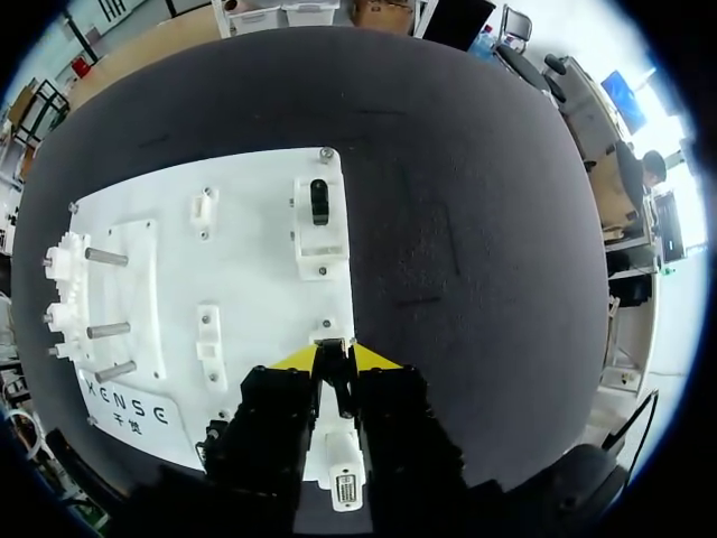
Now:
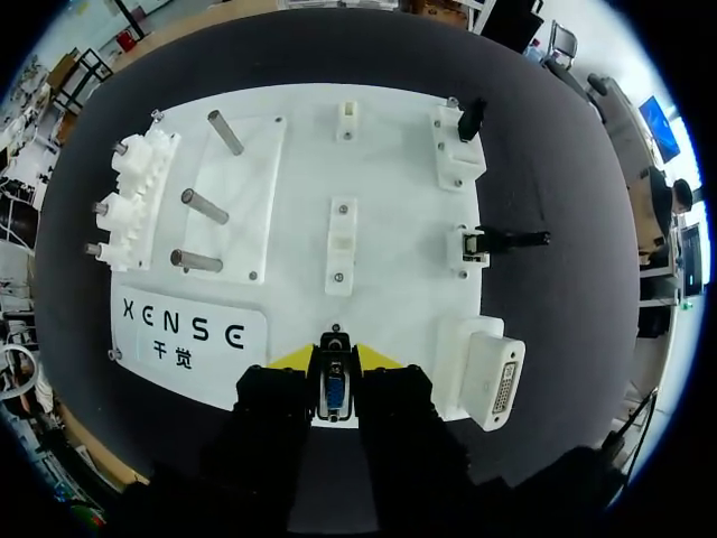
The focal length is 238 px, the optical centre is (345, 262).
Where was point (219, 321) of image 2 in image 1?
[147, 403]
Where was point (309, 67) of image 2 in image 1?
[186, 137]
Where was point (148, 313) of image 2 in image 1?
[103, 393]
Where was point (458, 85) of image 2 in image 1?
[350, 120]
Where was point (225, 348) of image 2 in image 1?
[157, 422]
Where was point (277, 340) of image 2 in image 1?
[187, 419]
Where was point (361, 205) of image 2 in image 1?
[223, 311]
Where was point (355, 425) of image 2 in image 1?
hidden
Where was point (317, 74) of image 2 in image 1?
[192, 146]
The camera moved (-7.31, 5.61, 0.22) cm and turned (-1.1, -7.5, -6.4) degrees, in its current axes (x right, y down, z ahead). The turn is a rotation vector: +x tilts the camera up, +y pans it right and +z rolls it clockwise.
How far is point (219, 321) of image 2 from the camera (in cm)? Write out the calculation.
Match in image 1: (147, 403)
Lens distortion: too large to triangulate
Estimated depth ≈ 13.2 cm
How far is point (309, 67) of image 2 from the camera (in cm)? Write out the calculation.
Match in image 1: (186, 137)
Lens distortion: too large to triangulate
Estimated depth ≈ 16.7 cm
